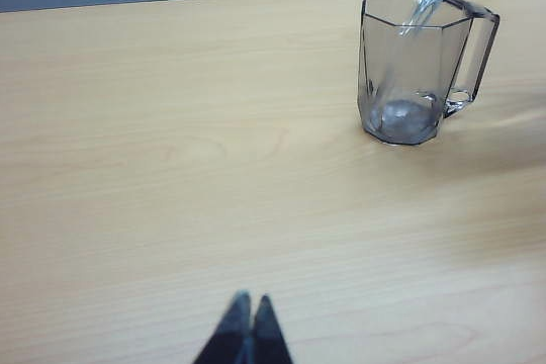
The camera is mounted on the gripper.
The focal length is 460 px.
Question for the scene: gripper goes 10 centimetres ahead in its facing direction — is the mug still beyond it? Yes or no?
Yes
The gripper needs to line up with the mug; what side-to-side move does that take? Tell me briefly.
Estimate: 9.4 centimetres to the right.
